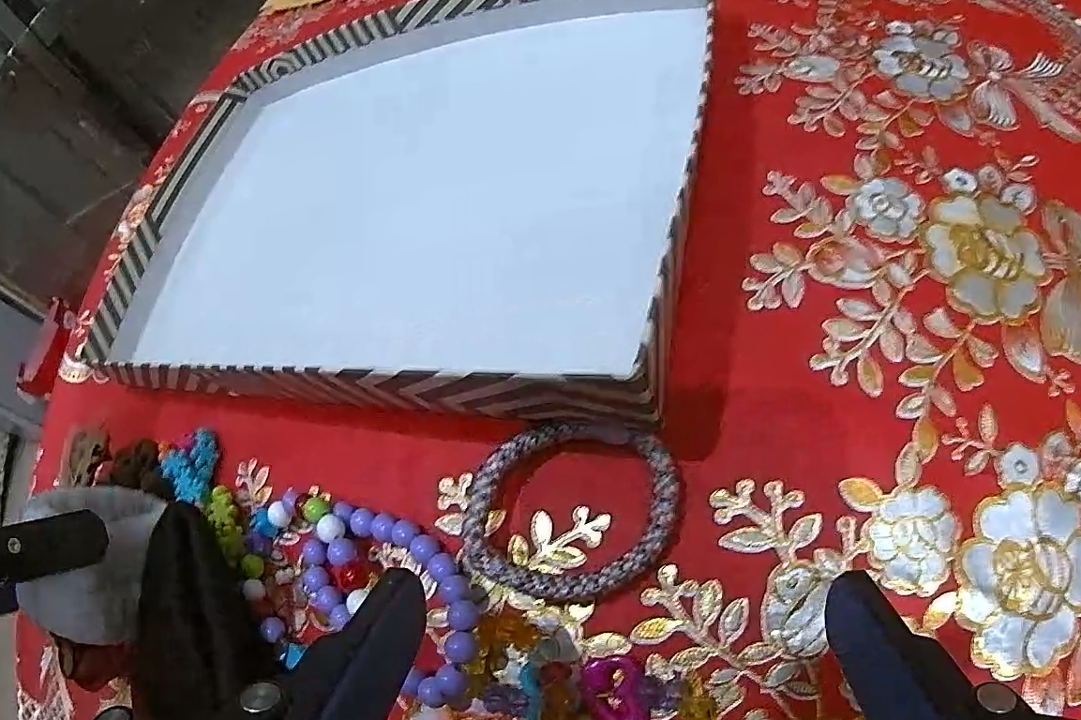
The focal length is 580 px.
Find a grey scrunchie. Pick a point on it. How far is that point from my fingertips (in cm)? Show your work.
Where the fingertips would meet: pixel (620, 582), depth ≈ 12.9 cm
Grey scrunchie: pixel (560, 589), depth ≈ 15.4 cm
Forward = object depth - fingertip depth = 15.4 - 12.9 = 2.5 cm
Right of the fingertips ≈ -1.6 cm
Down from the fingertips ≈ 0.9 cm
Total distance = √(forward² + right² + down²) = √(2.5² + (-1.6)² + 0.9²) = 3.1 cm
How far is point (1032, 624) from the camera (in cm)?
12.3
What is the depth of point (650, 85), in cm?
21.8
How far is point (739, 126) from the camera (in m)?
0.20
